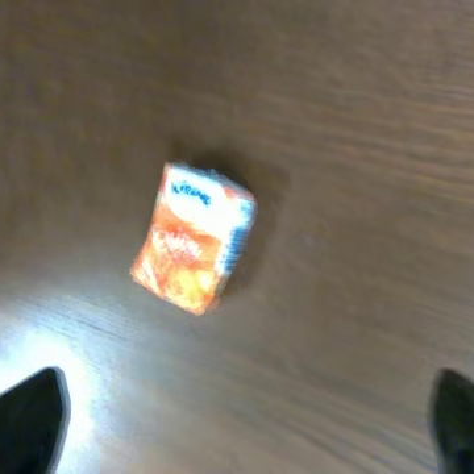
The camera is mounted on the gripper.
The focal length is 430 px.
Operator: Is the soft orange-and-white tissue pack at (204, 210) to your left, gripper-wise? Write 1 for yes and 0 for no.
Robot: 1
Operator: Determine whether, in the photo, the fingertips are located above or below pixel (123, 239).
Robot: The fingertips appear below pixel (123, 239) in the photo.
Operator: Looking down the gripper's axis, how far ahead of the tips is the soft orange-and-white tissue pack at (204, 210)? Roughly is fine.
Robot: The remaining forward travel before the fingers are even with the soft orange-and-white tissue pack at (204, 210) is 15 centimeters.
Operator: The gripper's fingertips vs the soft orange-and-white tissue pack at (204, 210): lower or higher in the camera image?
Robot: In the camera image, the gripper's fingertips appear lower than the soft orange-and-white tissue pack at (204, 210).
